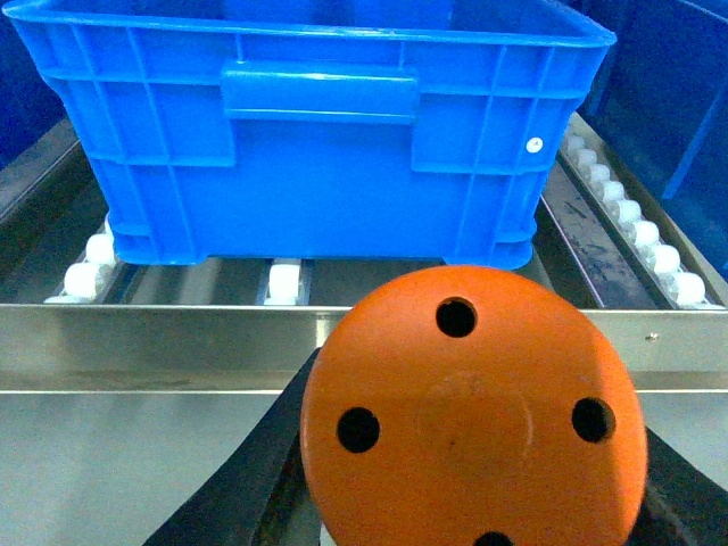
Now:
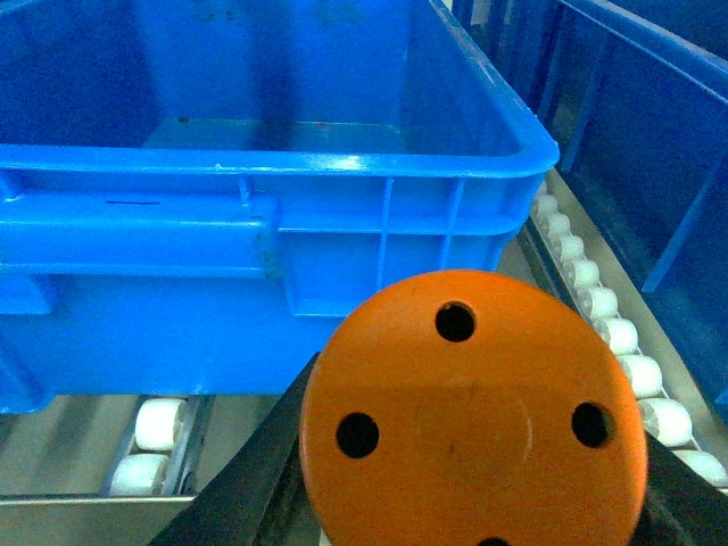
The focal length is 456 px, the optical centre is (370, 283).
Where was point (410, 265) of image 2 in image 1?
[501, 141]
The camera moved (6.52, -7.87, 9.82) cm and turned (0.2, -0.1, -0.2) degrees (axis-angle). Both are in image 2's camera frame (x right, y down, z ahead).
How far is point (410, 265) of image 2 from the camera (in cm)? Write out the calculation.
Match in image 1: (501, 141)
Lens distortion: small
Without the rotation = (501, 141) rotated by (-0.2, 0.1, 0.2) degrees = (502, 143)
Parallax in y = 143 - 265 = -122 px
Pixels from centre = 143 - 283 = -140 px
Depth = (focal length * move down - pixels from centre * move ahead) / parallax = (456 * (-7.87) - (-140) * 9.82) / (-122) = (-3588.72 - (-1374.8)) / (-122) = -2213.92 / (-122) = 18.1 cm
